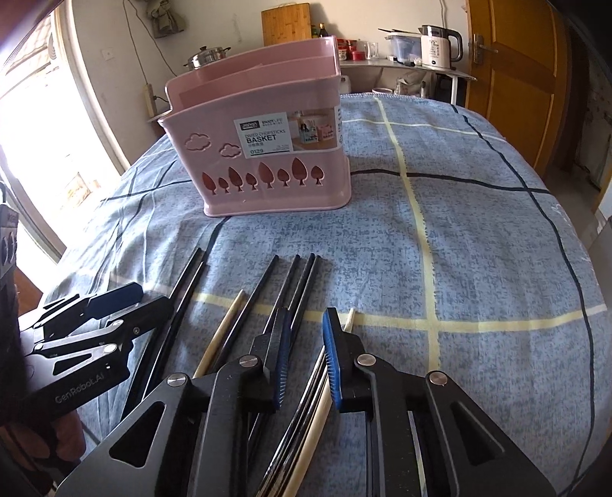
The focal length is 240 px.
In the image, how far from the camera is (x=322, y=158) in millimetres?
166

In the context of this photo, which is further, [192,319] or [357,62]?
[357,62]

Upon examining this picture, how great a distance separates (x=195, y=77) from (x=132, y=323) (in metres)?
0.23

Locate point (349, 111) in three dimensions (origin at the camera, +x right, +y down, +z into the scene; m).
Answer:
(0.076, -0.248, 0.343)

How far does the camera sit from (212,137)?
15.5 centimetres

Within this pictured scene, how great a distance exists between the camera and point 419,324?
12.2cm

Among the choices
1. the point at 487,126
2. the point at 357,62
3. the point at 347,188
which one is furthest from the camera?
the point at 357,62

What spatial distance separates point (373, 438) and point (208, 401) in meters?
0.05

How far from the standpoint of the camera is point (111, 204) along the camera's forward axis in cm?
30.2

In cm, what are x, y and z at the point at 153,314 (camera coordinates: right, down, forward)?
(-10.4, 4.0, 13.5)

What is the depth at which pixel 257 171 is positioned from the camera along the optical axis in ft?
0.59

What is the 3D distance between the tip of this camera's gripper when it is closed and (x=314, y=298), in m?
0.02

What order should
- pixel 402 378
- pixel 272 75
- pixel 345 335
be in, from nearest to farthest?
pixel 402 378
pixel 345 335
pixel 272 75

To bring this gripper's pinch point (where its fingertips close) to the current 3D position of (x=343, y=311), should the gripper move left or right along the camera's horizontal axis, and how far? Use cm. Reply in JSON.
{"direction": "right", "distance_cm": 2.2}

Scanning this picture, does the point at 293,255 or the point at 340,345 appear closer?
the point at 340,345

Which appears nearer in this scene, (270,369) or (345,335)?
(270,369)

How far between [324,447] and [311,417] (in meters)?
0.02

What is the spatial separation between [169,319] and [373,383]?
0.489 feet

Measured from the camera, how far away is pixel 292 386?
11.5 cm

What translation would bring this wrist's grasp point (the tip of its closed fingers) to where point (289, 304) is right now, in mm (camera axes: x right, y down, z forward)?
(-11, -7, 17)

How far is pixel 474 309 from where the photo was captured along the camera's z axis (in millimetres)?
118

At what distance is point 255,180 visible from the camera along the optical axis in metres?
0.19

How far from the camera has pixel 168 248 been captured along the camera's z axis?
197 mm

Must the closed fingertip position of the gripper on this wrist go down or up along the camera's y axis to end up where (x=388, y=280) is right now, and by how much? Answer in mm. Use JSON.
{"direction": "up", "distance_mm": 21}

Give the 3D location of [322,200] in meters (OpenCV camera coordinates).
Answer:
(0.015, -0.047, 0.194)

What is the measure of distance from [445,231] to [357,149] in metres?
0.15

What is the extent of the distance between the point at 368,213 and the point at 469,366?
0.14 meters
